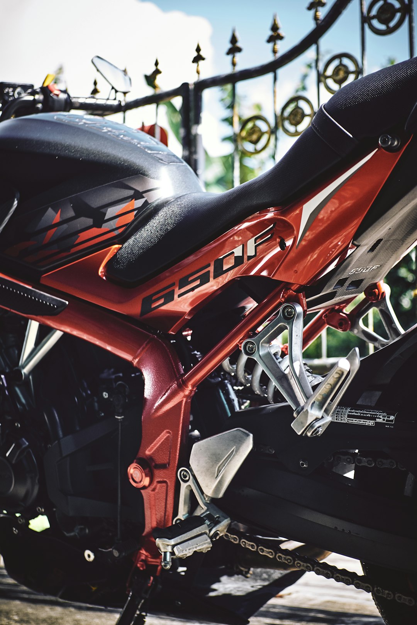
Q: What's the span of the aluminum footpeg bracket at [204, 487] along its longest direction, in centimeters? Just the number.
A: 22
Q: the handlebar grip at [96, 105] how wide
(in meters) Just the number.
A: 0.03
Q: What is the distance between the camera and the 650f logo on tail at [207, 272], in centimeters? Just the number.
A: 122
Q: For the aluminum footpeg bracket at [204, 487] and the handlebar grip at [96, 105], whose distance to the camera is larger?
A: handlebar grip
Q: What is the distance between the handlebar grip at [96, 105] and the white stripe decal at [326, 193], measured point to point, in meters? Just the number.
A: 0.76
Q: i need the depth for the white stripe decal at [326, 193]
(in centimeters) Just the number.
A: 112
